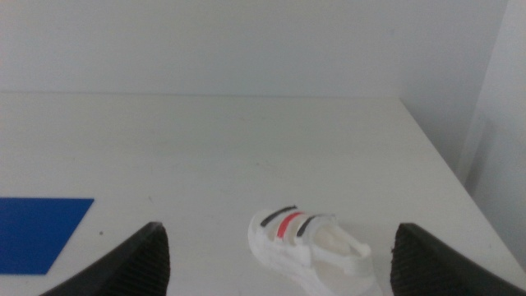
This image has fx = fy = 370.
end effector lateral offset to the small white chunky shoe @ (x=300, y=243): 2.2 cm right.
